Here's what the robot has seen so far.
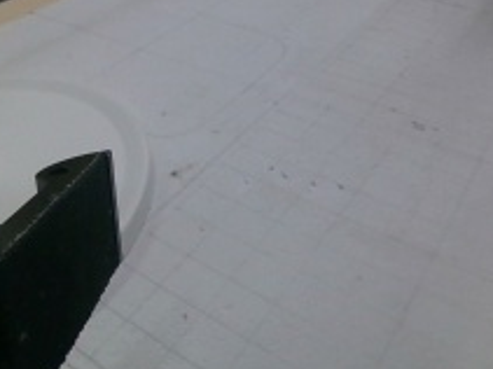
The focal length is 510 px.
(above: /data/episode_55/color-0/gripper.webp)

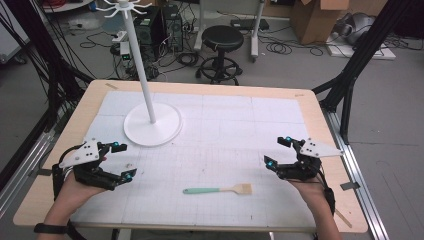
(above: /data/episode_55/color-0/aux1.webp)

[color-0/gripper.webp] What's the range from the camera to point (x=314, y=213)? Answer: It's about 25.4 centimeters away.
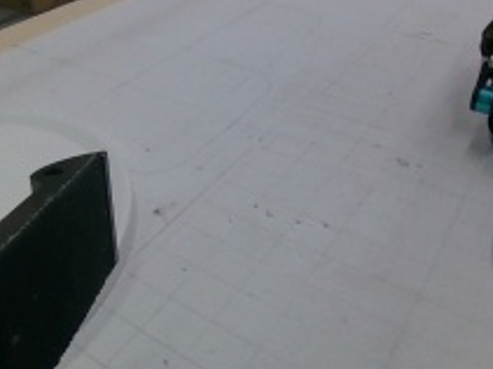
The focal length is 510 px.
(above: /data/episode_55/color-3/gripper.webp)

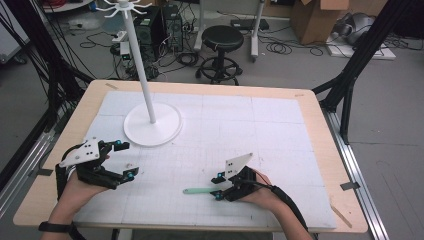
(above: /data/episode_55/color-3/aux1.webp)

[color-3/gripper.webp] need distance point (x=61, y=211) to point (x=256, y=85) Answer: Looks like 31.5 centimeters.
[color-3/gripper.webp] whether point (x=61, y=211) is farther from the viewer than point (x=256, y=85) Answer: No
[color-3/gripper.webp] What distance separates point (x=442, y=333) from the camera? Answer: Estimated at 21.5 centimeters.
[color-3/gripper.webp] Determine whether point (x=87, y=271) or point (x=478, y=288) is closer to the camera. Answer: Pretty sure it's point (x=87, y=271).
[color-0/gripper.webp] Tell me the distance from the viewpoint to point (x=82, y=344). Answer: Roughly 20.9 centimeters.
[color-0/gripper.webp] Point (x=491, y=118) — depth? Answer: Around 30.5 centimeters.
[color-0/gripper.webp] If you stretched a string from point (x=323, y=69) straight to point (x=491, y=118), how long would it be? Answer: About 11.6 centimeters.
